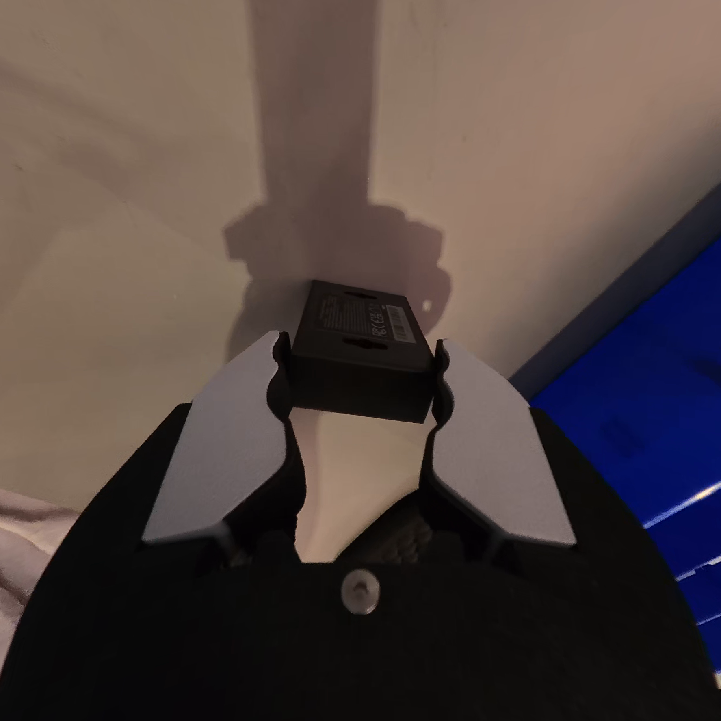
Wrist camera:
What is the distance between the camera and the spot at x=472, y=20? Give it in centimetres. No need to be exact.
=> Approximately 13 cm.
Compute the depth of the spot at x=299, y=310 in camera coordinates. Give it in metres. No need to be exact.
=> Approximately 0.19 m.
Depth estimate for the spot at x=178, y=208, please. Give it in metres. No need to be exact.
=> Approximately 0.16 m.
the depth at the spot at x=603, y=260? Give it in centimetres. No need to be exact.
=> Approximately 18 cm.
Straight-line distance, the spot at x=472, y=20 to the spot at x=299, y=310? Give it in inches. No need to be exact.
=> Approximately 6 in.
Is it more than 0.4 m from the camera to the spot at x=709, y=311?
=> No.
